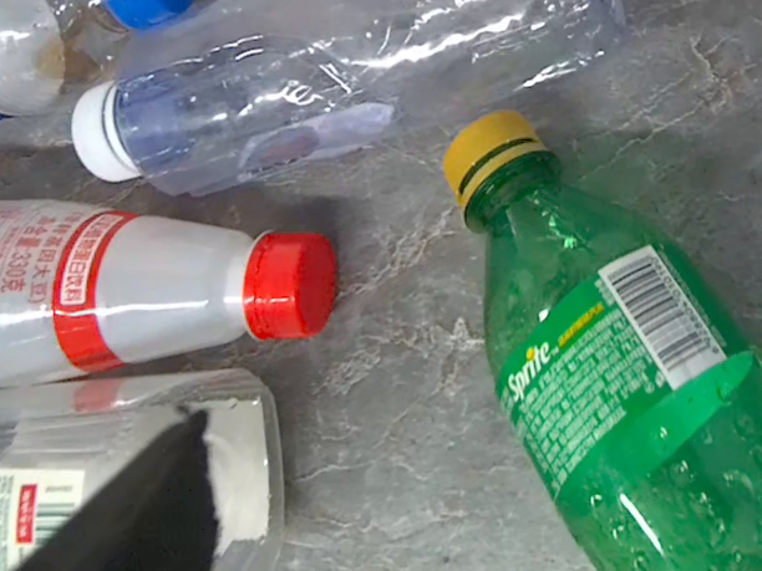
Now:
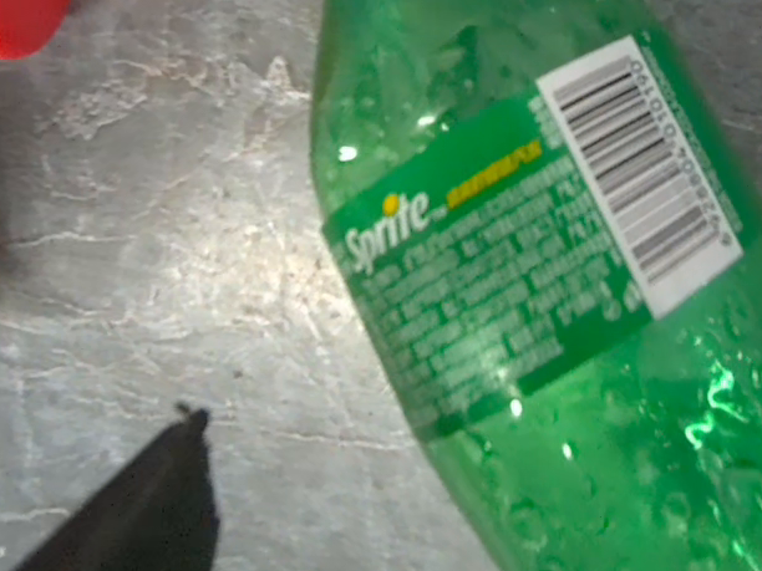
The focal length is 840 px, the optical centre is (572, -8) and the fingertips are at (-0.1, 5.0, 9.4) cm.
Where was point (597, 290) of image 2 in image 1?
[640, 377]
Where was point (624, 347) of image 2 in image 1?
[659, 409]
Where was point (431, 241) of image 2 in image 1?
[552, 368]
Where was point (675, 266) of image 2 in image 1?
[683, 362]
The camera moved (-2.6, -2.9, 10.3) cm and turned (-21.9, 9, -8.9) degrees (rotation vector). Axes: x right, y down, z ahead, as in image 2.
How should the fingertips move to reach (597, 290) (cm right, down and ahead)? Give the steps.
Same point in image 1: (640, 377)
Lens distortion: small
Corrected for the turn = (640, 377) rotated by (21.9, -9, 8.9) degrees = (475, 29)
Parallax in y = 29 − 290 = -261 px
Pixels from centre = 29 − (-8) = 37 px
Depth = (focal length × move down − pixels from centre × move ahead) ÷ parallax = (840 × (-2.9) − 37 × 10.3) ÷ (-261) = (-2436 − 381.1) ÷ (-261) = -2817.1 ÷ (-261) = 10.8 cm
Right of the camera ≈ 0.3 cm
Down from the camera ≈ 3.6 cm
From the fingertips = (right, down, depth) − fingertips = (0.3, 3.6, 10.8) − (-0.1, 5.0, 9.4) = (0.4, -1.4, 1.4) cm
Between the fingers? no
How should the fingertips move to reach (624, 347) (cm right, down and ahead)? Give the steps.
Same point in image 1: (659, 409)
Lens distortion: small
Corrected for the turn = (659, 409) rotated by (21.9, -9, 8.9) degrees = (488, 57)
Parallax in y = 57 − 347 = -290 px
Pixels from centre = 57 − (-8) = 65 px
Depth = (focal length × move down − pixels from centre × move ahead) ÷ parallax = (840 × (-2.9) − 65 × 10.3) ÷ (-290) = (-2436 − 669.5) ÷ (-290) = -3105.5 ÷ (-290) = 10.7 cm
Right of the camera ≈ 0.7 cm
Down from the camera ≈ 4.2 cm
From the fingertips = (right, down, depth) − fingertips = (0.7, 4.2, 10.7) − (-0.1, 5.0, 9.4) = (0.8, -0.8, 1.3) cm
Between the fingers? maybe
